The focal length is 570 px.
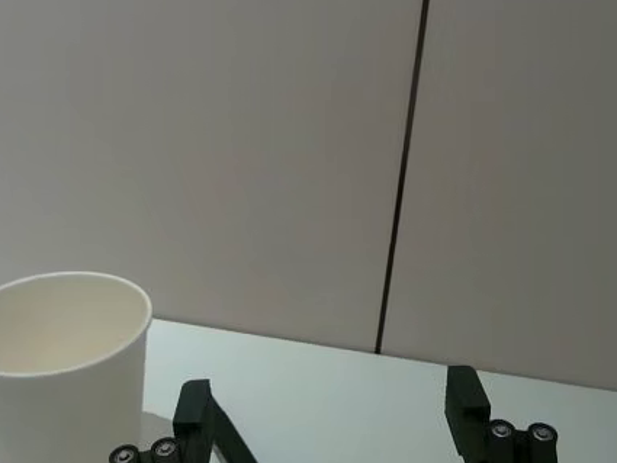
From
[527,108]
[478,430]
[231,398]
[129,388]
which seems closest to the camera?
[478,430]

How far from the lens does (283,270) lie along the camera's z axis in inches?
17.20

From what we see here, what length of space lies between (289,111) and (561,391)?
0.27 metres

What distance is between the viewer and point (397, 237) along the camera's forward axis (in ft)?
1.34

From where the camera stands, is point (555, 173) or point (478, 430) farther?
point (555, 173)

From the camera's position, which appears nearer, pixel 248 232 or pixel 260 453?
pixel 260 453

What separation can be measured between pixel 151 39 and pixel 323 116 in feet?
0.41

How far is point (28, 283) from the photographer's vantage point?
299mm

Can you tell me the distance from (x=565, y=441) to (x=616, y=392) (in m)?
0.07

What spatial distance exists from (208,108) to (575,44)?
0.24 metres

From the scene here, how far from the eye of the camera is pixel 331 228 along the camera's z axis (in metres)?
0.41

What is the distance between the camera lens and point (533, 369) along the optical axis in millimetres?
431

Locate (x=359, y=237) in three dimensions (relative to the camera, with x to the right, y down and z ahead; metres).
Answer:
(0.037, 0.004, 0.414)

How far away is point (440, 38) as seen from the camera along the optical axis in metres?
0.34

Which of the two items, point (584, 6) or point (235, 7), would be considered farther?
point (235, 7)

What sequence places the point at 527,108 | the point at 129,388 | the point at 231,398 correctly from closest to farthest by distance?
the point at 129,388 → the point at 527,108 → the point at 231,398

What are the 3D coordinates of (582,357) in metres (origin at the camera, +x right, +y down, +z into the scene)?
(0.204, 0.094, 0.421)

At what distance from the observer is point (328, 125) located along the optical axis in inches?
15.03

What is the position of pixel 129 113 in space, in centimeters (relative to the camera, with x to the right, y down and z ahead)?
(-12.6, -8.3, 40.4)

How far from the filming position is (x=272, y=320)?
0.46 m

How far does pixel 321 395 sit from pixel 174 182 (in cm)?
18.6

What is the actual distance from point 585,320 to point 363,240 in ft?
0.56

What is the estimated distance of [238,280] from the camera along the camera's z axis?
44.8 centimetres
